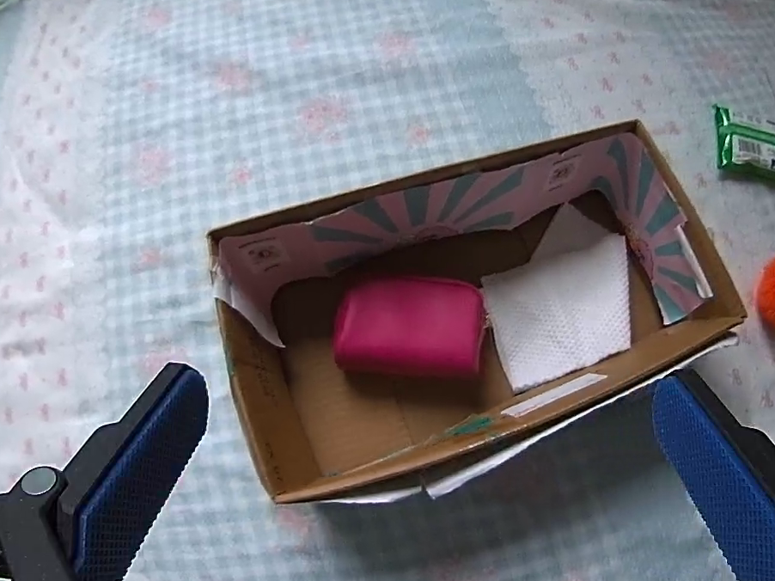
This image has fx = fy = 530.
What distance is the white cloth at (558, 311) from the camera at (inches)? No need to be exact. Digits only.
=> 15
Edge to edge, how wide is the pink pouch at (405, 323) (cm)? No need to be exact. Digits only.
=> 7
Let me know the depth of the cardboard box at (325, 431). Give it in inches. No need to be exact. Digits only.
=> 14
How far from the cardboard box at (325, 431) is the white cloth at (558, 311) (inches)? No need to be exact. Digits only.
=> 8
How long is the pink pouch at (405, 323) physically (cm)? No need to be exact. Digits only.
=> 10
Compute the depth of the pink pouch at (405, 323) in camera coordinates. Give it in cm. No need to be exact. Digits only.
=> 35
